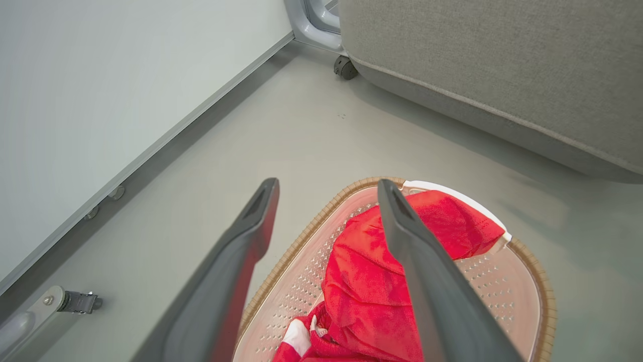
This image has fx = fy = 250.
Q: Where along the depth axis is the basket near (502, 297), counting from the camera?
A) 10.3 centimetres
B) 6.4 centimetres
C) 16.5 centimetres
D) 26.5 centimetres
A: D
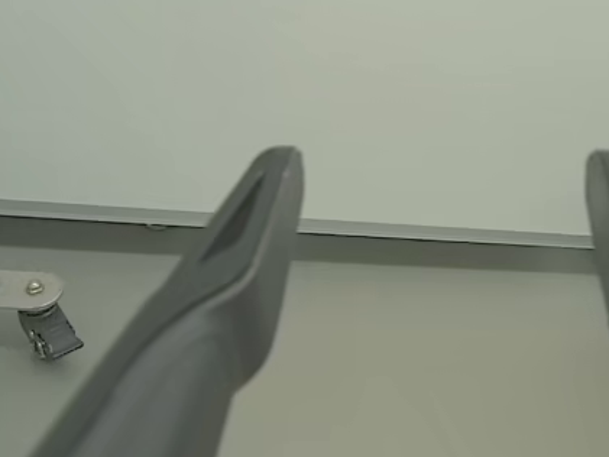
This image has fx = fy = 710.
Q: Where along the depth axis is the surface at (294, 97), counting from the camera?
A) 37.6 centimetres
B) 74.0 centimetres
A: B
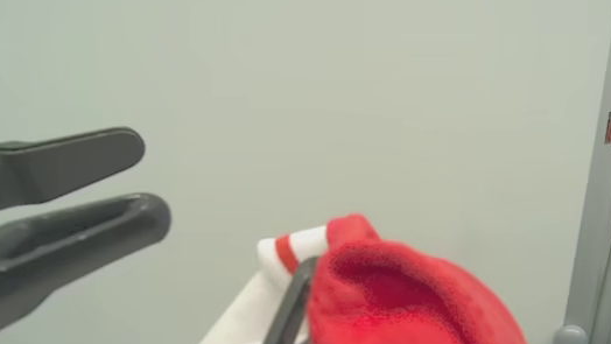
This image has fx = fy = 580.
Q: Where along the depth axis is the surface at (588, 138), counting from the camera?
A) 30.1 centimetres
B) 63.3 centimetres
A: B
